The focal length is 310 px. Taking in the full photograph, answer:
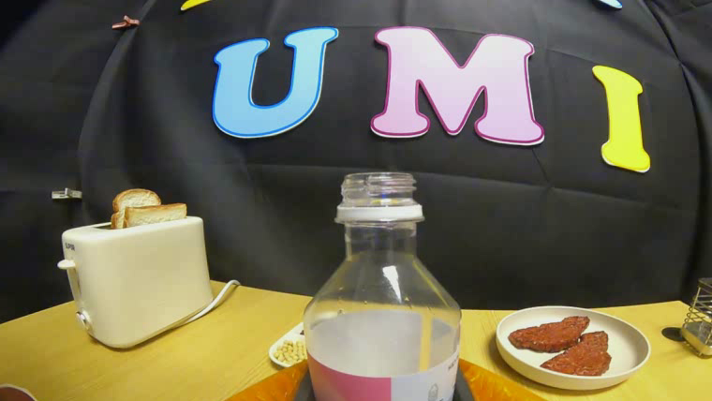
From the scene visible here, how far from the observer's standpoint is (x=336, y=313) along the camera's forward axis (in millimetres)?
96

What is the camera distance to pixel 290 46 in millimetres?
636

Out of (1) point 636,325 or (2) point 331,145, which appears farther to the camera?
(2) point 331,145

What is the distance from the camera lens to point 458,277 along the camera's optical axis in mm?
559

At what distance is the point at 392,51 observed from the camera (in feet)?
1.92

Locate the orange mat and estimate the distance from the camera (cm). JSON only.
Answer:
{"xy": [514, 398], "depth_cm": 8.1}

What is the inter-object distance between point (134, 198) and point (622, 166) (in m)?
0.93

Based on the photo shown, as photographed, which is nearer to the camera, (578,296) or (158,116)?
(578,296)

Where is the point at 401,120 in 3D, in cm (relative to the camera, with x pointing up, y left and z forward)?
(18.2, -8.5, 58.0)

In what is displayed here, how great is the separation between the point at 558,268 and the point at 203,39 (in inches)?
44.68

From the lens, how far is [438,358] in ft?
0.29

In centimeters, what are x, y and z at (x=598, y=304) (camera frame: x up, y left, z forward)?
(-25.4, -54.2, 49.3)

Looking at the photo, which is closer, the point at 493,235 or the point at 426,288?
the point at 426,288

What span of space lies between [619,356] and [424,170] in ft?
1.58

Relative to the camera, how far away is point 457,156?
0.56 meters

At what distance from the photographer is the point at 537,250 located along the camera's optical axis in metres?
0.53

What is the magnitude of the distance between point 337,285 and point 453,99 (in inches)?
22.07

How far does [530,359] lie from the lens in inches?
10.28
